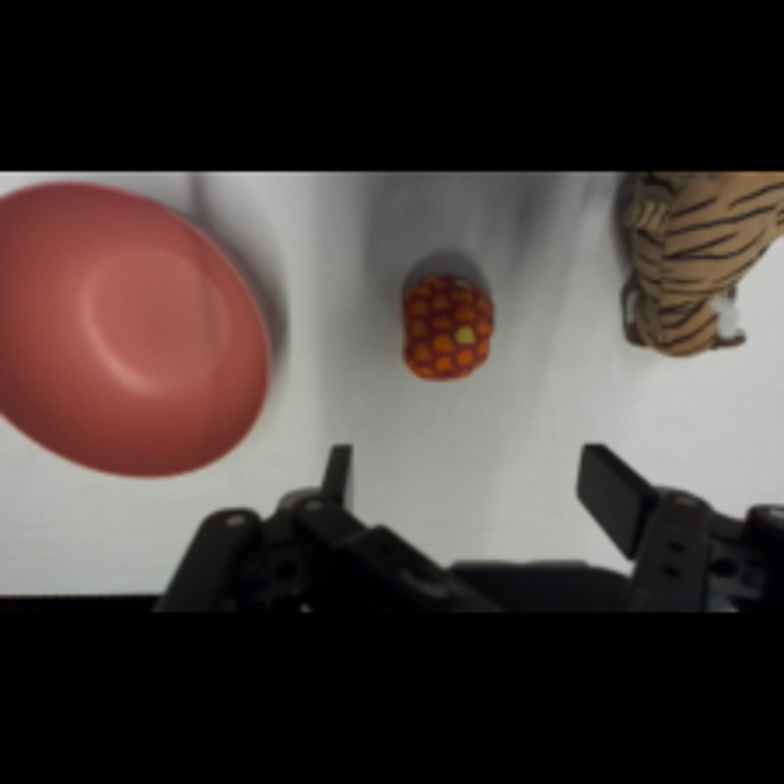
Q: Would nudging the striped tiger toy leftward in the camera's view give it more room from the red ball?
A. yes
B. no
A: B
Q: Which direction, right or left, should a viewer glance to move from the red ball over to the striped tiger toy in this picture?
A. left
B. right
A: B
